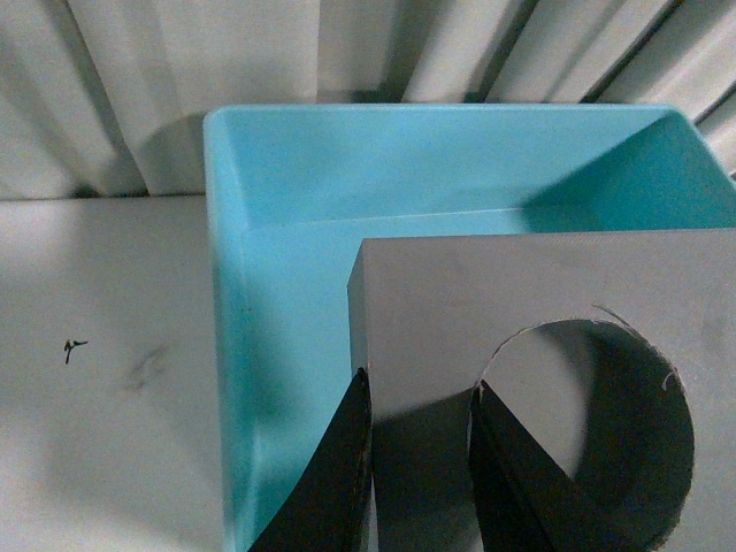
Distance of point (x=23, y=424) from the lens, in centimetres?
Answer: 24.8
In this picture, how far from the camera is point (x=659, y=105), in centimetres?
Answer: 31.7
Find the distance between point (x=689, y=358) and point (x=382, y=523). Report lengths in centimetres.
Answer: 7.6
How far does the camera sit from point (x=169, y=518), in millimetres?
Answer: 237
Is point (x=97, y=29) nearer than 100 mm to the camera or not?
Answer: No.
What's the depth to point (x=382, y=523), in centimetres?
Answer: 8.7
